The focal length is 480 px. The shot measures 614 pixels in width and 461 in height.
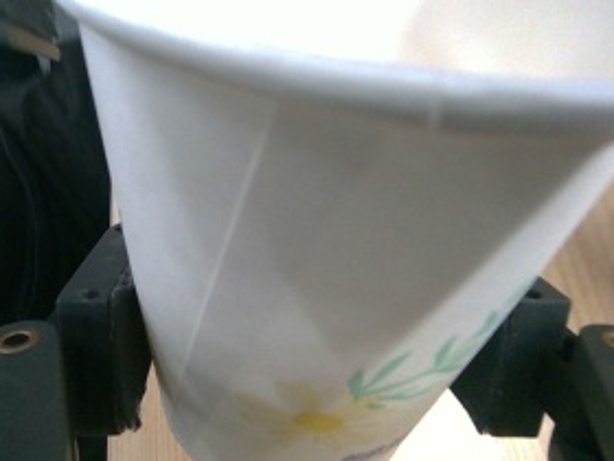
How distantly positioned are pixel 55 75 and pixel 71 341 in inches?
11.59

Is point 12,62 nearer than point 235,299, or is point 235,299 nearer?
point 235,299

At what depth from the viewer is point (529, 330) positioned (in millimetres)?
76

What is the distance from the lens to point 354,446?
0.242ft

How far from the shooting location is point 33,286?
0.744 feet

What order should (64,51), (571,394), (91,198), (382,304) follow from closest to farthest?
(382,304) < (571,394) < (91,198) < (64,51)

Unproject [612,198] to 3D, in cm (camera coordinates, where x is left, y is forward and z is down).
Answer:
(-11.9, 20.3, -1.3)

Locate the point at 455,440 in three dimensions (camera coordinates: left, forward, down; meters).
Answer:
(-0.048, 0.166, 0.069)

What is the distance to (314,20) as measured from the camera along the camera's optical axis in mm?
79

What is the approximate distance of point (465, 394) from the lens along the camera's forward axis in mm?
87

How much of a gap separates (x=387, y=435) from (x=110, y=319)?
0.149ft

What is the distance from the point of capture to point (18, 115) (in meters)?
0.277

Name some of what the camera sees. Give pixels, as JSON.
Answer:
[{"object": "white flower-printed paper cup", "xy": [351, 231]}]

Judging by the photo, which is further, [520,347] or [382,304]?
[520,347]

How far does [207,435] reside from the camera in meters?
0.078

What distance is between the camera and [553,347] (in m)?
0.076

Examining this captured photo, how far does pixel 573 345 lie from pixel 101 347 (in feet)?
0.228
